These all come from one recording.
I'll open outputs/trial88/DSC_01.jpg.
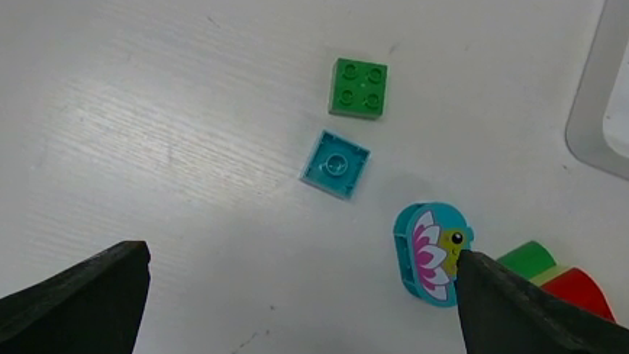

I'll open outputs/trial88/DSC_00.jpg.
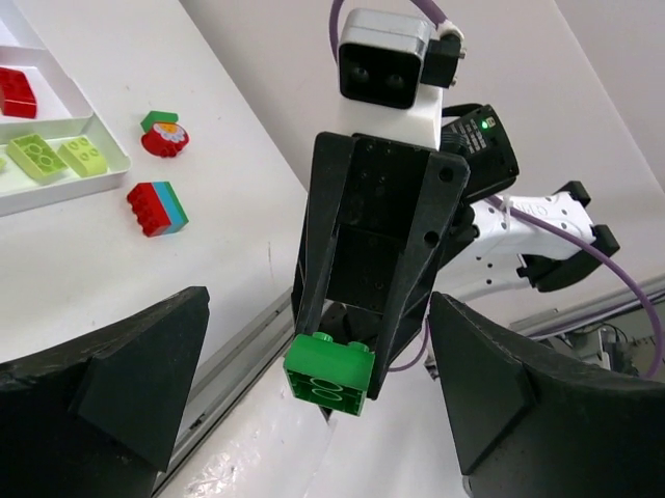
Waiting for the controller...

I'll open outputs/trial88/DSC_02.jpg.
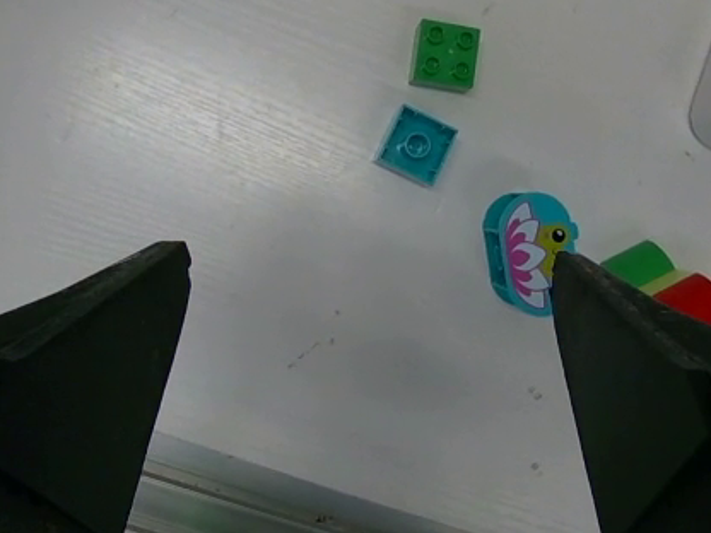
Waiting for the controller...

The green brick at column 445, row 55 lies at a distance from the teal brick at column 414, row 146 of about 4.9cm.
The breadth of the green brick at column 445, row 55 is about 3.3cm.
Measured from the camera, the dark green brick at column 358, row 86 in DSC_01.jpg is 34.8cm away.
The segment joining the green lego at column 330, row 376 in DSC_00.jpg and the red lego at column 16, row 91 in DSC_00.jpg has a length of 51.1cm.
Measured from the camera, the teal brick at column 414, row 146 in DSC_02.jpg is 34.8cm away.
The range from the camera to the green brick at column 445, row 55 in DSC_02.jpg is 34.6cm.
